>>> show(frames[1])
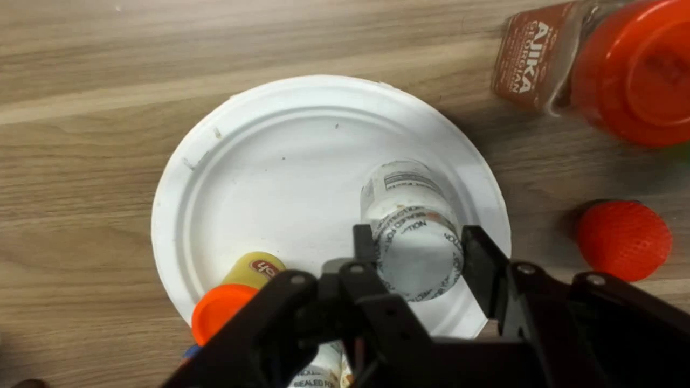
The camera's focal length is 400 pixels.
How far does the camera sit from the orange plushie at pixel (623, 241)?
The range from the camera to the orange plushie at pixel (623, 241) is 0.206 m.
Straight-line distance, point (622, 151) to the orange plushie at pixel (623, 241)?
The vector from point (622, 151) to the orange plushie at pixel (623, 241) has a length of 0.055 m.
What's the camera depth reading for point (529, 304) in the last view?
The camera sees point (529, 304) in the last view at a depth of 0.100 m.
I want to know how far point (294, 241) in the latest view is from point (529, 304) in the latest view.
The straight-line distance between point (294, 241) in the latest view and point (529, 304) in the latest view is 0.181 m.
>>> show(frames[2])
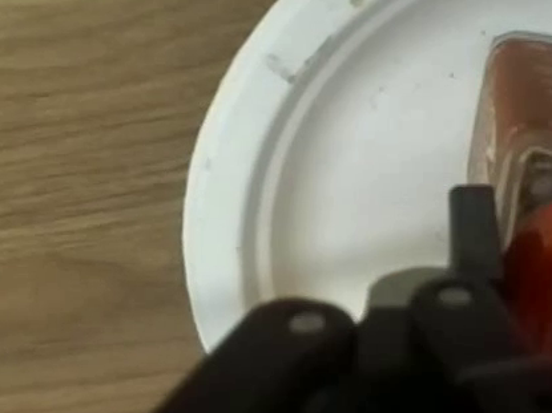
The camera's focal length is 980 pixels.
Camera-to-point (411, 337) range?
Along the camera's viewing axis, point (411, 337) is 0.122 m out.
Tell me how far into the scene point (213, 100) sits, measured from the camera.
The distance from the camera to point (213, 100) comes out to 0.242 m.
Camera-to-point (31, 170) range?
The picture puts point (31, 170) at a depth of 0.285 m.
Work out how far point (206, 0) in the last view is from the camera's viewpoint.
The z-distance from the camera to point (206, 0) in the last view is 0.250 m.
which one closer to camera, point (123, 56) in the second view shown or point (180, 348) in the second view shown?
Of point (123, 56) in the second view shown and point (180, 348) in the second view shown, the shallower in depth is point (123, 56) in the second view shown.
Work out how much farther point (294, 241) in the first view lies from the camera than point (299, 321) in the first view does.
Along the viewing axis, point (294, 241) in the first view lies beyond point (299, 321) in the first view by 0.149 m.
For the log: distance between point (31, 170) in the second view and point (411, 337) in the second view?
distance from point (31, 170) in the second view to point (411, 337) in the second view is roughly 0.185 m
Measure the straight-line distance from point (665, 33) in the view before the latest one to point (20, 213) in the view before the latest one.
The Euclidean distance from point (665, 33) in the view before the latest one to point (20, 213) in the view before the latest one measures 0.351 m.
